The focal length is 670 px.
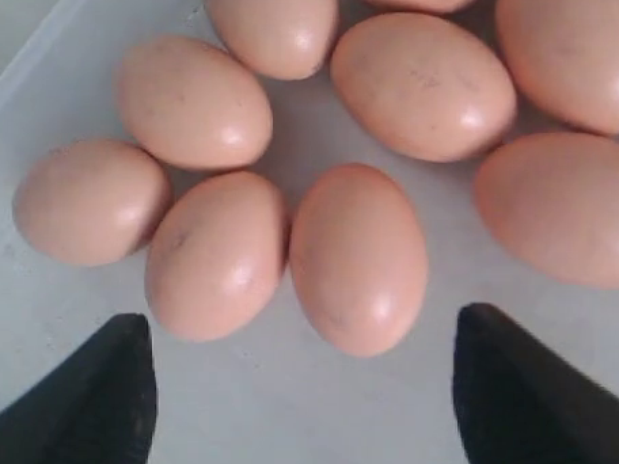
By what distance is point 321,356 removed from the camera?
0.242 metres

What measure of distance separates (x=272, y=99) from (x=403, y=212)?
7.6 centimetres

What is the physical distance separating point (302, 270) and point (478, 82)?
0.075m

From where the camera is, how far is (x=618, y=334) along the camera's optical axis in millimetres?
225

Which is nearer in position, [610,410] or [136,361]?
[610,410]

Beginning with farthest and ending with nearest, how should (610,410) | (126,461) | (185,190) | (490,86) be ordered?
(185,190) → (490,86) → (126,461) → (610,410)

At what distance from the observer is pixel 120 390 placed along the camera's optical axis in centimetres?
10.2

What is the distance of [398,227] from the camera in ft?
0.629

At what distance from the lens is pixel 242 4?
20.2cm

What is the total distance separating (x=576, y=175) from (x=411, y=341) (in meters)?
0.084

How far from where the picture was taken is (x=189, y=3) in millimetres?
248

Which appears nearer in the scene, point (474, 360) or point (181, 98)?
point (474, 360)

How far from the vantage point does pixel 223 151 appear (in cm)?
21.0

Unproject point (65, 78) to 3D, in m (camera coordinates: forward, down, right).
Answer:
(0.258, -0.061, -0.096)

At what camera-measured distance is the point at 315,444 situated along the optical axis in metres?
0.244

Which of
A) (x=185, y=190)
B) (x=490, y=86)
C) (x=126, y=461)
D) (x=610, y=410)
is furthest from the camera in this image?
(x=185, y=190)

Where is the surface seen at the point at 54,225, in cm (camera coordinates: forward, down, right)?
(21.4, -0.2, -8.2)

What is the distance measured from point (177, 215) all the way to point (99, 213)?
0.025 meters

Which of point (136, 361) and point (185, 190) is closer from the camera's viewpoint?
point (136, 361)

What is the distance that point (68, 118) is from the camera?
10.17 inches

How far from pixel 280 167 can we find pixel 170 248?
2.25 inches

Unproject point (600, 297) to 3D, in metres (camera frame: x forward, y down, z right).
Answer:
(0.225, 0.021, 0.095)

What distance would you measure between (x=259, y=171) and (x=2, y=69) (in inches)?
4.57
